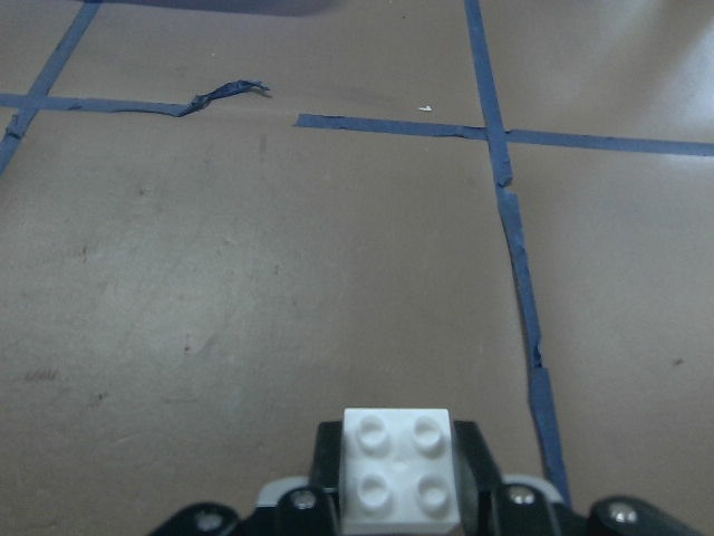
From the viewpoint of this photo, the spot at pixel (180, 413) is 7.1 in away.
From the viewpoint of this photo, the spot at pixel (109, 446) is 6.8 in away.
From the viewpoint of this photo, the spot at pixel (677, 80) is 12.4 in away.
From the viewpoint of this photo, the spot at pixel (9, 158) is 9.5 in away.
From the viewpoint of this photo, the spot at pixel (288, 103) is 11.0 in away.
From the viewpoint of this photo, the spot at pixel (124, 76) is 11.1 in away.
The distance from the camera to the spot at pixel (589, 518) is 4.5 in.
